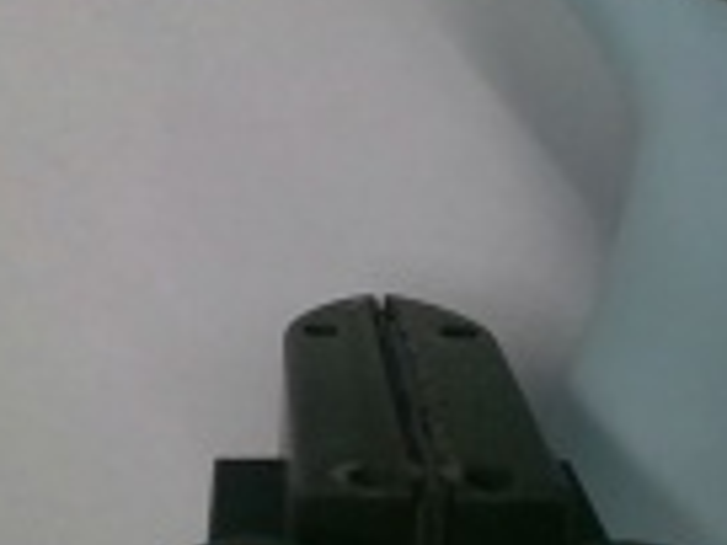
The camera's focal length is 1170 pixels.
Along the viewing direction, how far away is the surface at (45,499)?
12.2 cm

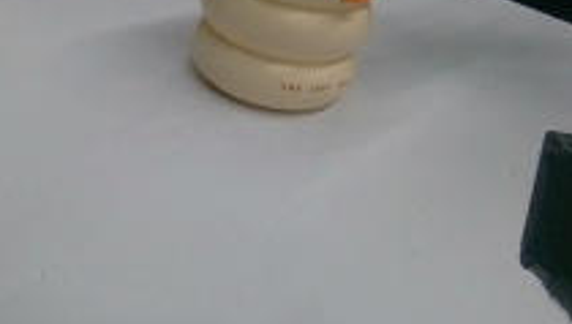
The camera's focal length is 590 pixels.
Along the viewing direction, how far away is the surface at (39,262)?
21.7 cm

